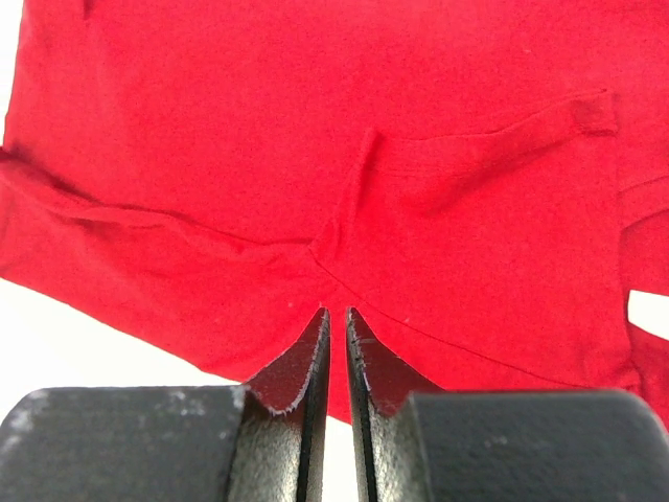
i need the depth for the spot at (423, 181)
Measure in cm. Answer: 27.5 centimeters
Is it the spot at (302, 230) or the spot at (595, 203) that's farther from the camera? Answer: The spot at (302, 230)
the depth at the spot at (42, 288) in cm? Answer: 41.0 centimeters
